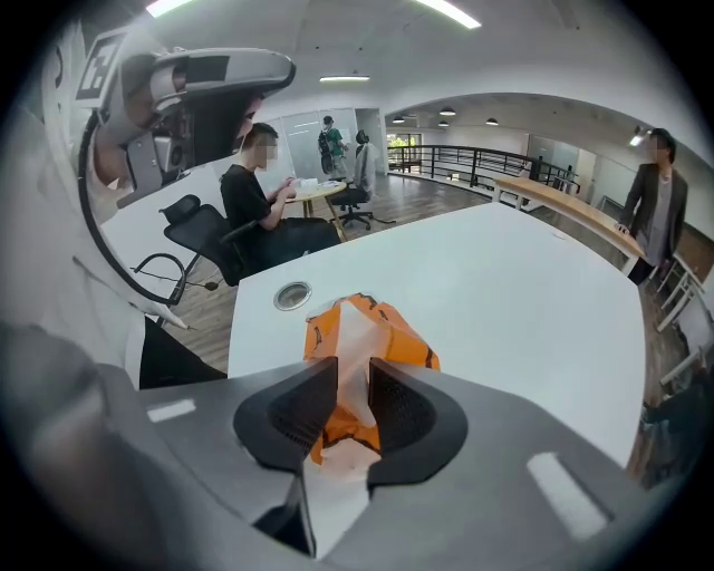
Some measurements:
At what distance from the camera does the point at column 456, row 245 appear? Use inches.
13 in.
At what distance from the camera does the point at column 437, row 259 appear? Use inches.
12 in.
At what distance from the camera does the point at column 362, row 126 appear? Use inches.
151 in.
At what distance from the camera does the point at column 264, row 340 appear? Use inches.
9 in.
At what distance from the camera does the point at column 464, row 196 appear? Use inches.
103 in.
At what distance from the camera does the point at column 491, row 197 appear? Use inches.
98 in.
